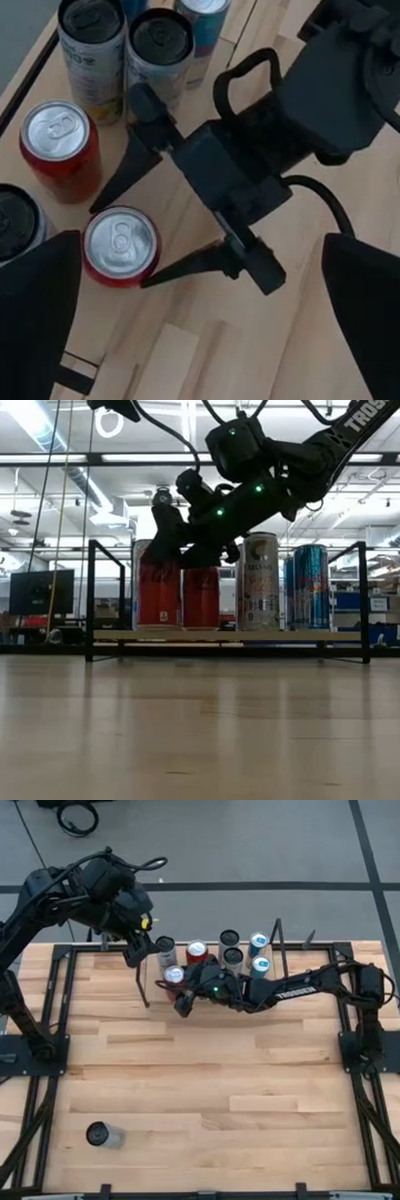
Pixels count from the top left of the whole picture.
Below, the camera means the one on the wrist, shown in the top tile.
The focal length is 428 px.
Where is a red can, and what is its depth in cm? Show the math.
Location: (120, 246)
Endpoints: (121, 205), (121, 287)
Size in the image = 287 - 205 = 82 px
Physical size ~ 6.2 cm
Depth = focal length * physical size / size in the image = 428 * 6.2 / 82 = 32.4 cm
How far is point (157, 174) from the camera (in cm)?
47.6
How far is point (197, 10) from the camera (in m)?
0.388
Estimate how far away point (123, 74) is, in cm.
40.1
